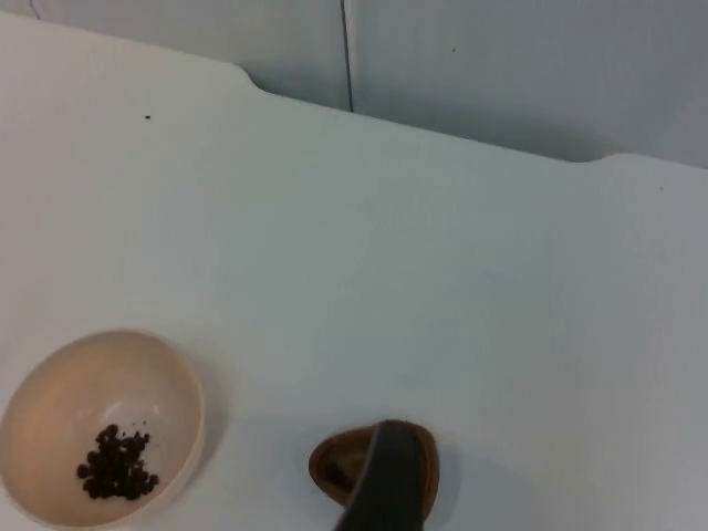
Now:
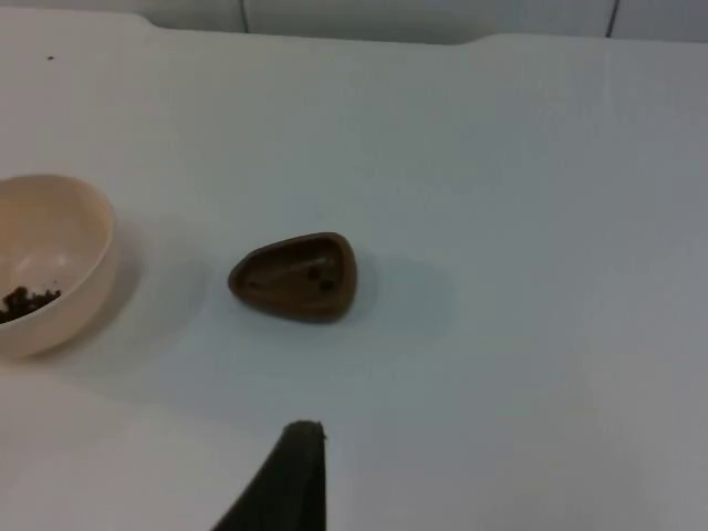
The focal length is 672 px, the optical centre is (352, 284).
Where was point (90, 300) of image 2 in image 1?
[175, 492]
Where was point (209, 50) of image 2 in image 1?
[309, 131]
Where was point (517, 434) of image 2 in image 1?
out of view
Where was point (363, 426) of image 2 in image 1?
out of view
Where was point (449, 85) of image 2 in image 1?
[560, 219]
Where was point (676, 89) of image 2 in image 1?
out of view
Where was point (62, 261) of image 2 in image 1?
[150, 405]
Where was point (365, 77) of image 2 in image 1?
[469, 194]
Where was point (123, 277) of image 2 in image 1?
[206, 429]
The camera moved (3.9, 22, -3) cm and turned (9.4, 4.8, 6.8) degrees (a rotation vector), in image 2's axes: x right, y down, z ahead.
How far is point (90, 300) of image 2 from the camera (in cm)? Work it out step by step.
Match in image 1: (175, 492)
Lens distortion: small
Without the rotation = (175, 492) rotated by (-9.4, -4.8, -6.8) degrees = (134, 653)
Disparity in y = 653 - 300 = 353 px
Pixels from centre = 653 - 284 = 369 px
Depth = (focal length × move down - pixels from centre × move ahead) / disparity = (672 × 22 - 369 × (-3)) / 353 = (14784 - (-1107)) / 353 = 15891 / 353 = 45.0 cm
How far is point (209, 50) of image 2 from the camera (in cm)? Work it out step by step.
Match in image 1: (309, 131)
Lens distortion: small
Without the rotation = (309, 131) rotated by (-9.4, -4.8, -6.8) degrees = (242, 252)
Disparity in y = 252 - 50 = 202 px
Pixels from centre = 252 - 284 = -32 px
Depth = (focal length × move down - pixels from centre × move ahead) / disparity = (672 × 22 - (-32) × (-3)) / 202 = (14784 - 96) / 202 = 14688 / 202 = 72.7 cm
